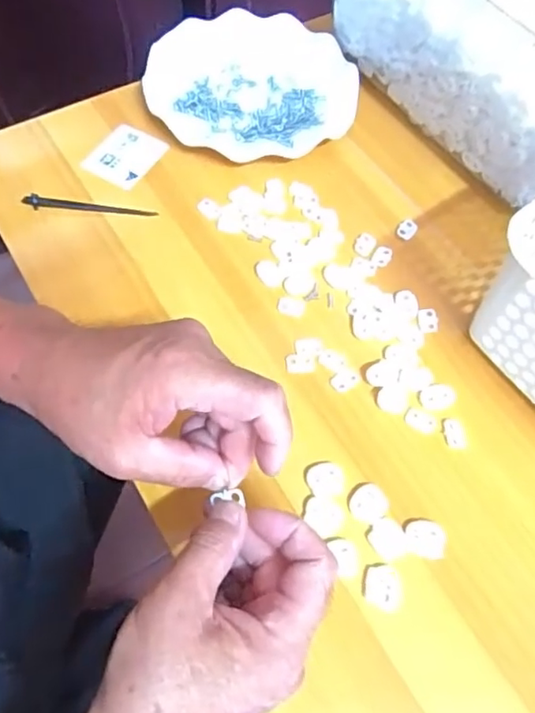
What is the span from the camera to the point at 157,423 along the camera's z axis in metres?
0.278

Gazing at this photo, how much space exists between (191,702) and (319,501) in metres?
0.141

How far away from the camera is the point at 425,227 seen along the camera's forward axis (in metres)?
0.465

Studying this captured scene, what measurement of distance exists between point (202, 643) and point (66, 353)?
0.143 m

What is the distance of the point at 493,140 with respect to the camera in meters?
0.439

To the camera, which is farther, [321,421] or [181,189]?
[181,189]

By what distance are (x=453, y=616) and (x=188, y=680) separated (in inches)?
6.67

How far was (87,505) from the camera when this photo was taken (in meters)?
0.460

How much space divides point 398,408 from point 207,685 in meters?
0.209

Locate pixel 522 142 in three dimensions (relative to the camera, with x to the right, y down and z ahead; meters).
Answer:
(0.187, -0.158, 0.420)

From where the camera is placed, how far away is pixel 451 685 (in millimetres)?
331

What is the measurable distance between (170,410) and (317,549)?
9.8 cm

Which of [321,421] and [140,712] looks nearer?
[140,712]

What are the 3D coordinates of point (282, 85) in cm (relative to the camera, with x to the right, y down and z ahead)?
(1.3, -25.2, 52.3)

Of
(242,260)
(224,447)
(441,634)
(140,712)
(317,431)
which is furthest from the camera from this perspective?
(242,260)

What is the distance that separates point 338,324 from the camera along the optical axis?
42.1 cm

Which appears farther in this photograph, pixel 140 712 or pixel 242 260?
pixel 242 260

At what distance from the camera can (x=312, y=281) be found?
432 millimetres

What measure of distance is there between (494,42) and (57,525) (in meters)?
0.467

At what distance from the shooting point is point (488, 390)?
0.407 m

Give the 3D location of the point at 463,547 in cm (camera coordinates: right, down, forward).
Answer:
(11.8, 11.5, 36.2)

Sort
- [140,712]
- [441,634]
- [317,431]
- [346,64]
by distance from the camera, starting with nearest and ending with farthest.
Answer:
[140,712], [441,634], [317,431], [346,64]

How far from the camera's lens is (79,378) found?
26.8 cm
